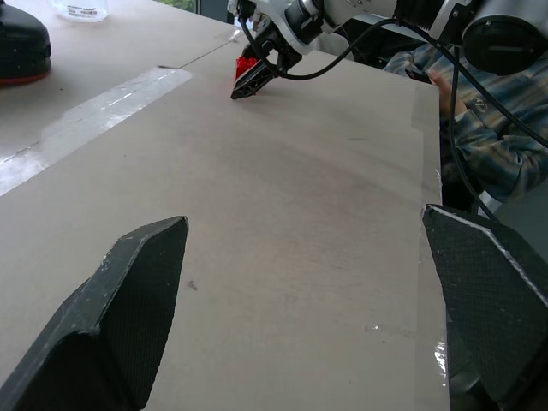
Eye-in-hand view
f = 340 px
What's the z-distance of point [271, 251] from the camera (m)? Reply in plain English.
From the viewpoint of this photo, point [271, 251] is 0.263m away.
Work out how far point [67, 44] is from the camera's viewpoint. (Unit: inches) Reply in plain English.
Looking through the camera, point [67, 44] is about 18.7in away.
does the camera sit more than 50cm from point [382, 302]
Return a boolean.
false
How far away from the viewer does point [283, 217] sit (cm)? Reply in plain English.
Point [283, 217] has a depth from the camera of 29.3cm.
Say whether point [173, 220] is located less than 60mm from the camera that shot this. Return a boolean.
false
